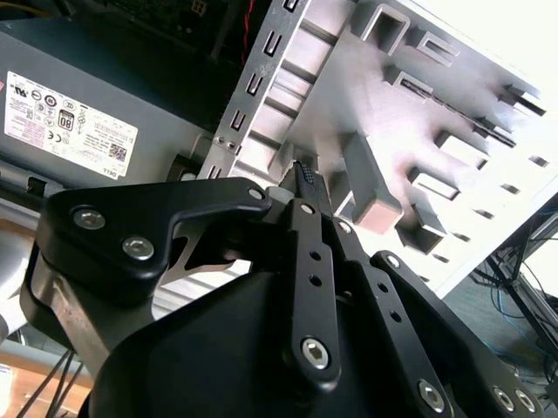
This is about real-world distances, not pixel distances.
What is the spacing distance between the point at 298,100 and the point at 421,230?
0.700 feet

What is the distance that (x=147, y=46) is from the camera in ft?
0.946

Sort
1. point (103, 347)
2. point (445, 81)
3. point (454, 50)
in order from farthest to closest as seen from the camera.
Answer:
point (445, 81) → point (454, 50) → point (103, 347)

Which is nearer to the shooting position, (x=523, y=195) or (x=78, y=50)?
(x=78, y=50)

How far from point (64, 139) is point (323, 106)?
23.1 cm

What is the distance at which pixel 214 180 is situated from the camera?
0.113 meters

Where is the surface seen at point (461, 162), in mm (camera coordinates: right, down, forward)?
(198, -47, 370)

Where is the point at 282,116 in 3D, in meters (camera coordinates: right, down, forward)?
(0.004, -0.094, 0.361)

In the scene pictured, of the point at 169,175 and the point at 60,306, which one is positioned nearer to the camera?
the point at 60,306

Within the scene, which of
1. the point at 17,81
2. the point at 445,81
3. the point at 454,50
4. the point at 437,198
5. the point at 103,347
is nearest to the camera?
the point at 103,347

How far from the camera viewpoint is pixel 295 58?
1.085 feet

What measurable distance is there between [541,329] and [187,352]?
1.219 meters

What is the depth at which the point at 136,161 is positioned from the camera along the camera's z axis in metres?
0.222

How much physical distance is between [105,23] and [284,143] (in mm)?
193

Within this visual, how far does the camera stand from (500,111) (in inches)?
13.39

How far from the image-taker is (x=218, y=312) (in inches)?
2.88

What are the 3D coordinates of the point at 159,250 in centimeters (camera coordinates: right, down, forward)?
(-2.7, 1.0, 7.8)

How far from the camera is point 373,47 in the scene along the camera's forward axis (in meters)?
0.317

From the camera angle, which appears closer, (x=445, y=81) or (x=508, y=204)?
(x=445, y=81)

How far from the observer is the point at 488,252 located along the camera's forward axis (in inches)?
17.39

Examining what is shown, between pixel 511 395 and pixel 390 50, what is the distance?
26.9 centimetres

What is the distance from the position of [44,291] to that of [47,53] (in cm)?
16.9

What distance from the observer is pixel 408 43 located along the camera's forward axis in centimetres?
31.1
